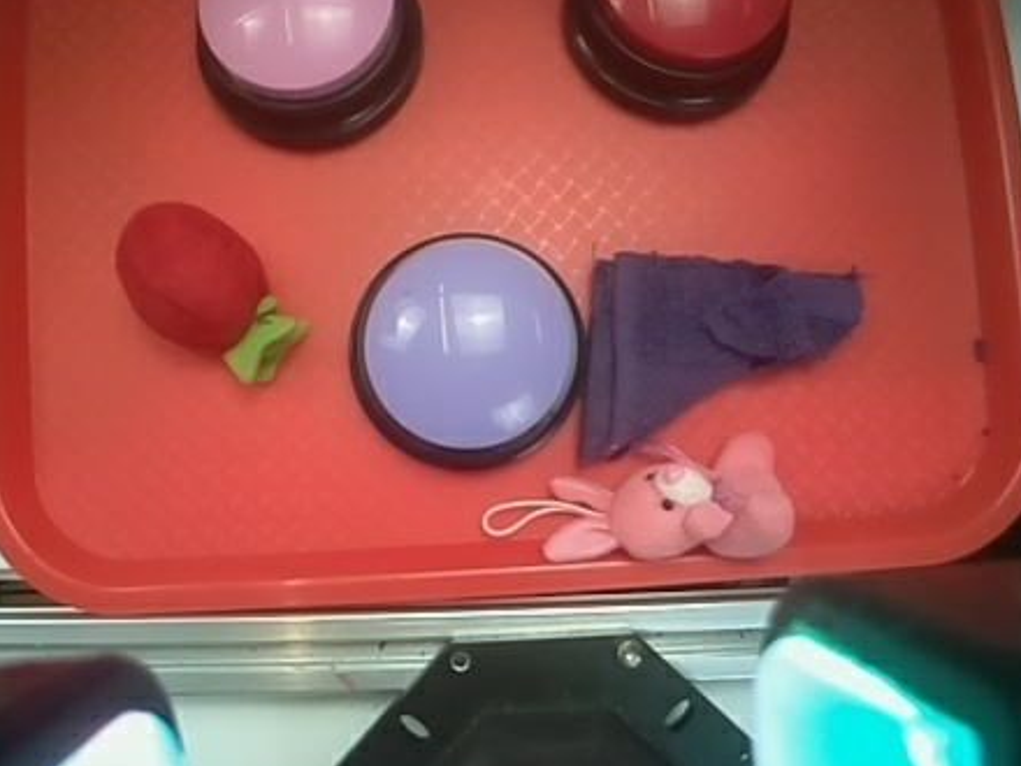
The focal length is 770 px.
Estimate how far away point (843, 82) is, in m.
0.301
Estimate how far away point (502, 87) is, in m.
0.298
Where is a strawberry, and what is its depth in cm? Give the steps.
Position in the image: (189, 279)
Opposite edges: (123, 227), (287, 350)
Span in pixels = sqrt((287 - 123)^2 + (350 - 227)^2) = 205 px
Real span ≈ 6.9 cm
Distance from the camera = focal length * real span / span in pixels = 770 * 6.9 / 205 = 25.9 cm
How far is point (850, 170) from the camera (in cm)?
29.9
